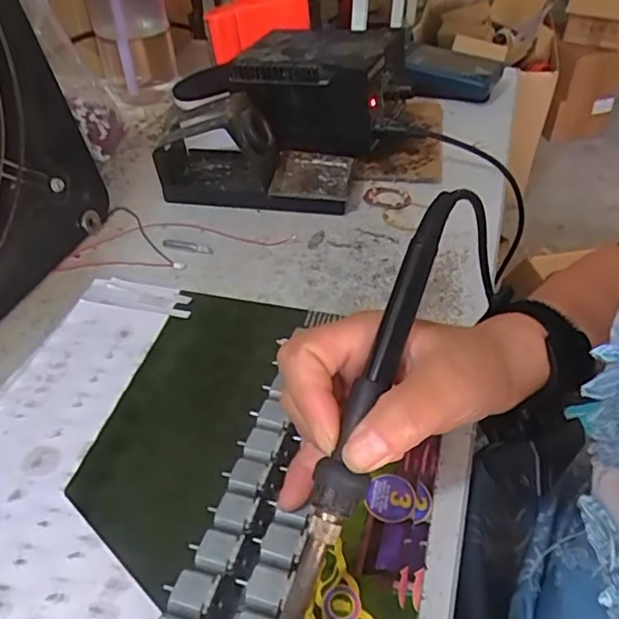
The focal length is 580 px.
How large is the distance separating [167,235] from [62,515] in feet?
0.787

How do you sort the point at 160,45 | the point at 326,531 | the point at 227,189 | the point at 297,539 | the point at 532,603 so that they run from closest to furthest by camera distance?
1. the point at 326,531
2. the point at 297,539
3. the point at 532,603
4. the point at 227,189
5. the point at 160,45

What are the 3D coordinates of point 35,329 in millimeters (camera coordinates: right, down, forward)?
(-186, 14, 395)

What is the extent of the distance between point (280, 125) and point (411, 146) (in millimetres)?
126

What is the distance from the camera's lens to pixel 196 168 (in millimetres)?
540

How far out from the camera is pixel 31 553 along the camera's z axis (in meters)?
0.276

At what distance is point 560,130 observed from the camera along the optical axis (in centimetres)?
199.6

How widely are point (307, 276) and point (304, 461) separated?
0.181 metres

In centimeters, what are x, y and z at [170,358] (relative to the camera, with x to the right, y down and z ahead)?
(-8.8, 3.1, 36.7)

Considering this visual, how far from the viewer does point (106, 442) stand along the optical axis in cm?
31.9

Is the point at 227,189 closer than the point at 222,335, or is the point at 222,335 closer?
the point at 222,335

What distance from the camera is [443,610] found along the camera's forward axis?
258 mm

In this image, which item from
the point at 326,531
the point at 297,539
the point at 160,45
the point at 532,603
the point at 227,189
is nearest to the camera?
the point at 326,531

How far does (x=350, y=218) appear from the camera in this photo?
0.487 metres

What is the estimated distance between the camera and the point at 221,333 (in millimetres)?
382

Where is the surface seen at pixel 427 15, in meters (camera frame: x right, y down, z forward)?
(0.401, -0.998, 1.974)

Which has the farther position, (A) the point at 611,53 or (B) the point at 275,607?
(A) the point at 611,53

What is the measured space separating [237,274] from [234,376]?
0.103 metres

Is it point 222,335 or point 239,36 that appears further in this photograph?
point 239,36

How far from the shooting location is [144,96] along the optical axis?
25.98 inches

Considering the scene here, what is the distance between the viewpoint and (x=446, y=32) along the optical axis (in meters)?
1.706

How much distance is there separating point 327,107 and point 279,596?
1.351 feet

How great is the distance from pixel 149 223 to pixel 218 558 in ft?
0.988
